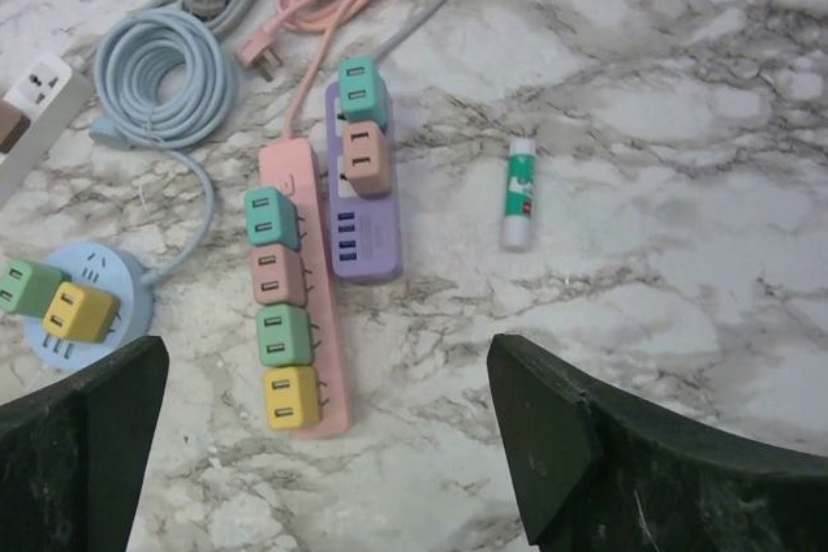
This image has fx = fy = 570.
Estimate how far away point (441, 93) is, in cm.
45.6
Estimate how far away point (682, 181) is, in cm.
40.4
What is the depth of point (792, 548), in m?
0.054
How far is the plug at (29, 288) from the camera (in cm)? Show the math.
Real span ≈ 4.1 cm
Edges: (17, 314), (41, 265)
Span in pixels = sqrt((41 - 17)^2 + (314 - 265)^2) = 55 px
Depth = focal length * real span / span in pixels = 570 * 4.1 / 55 = 42.5 cm
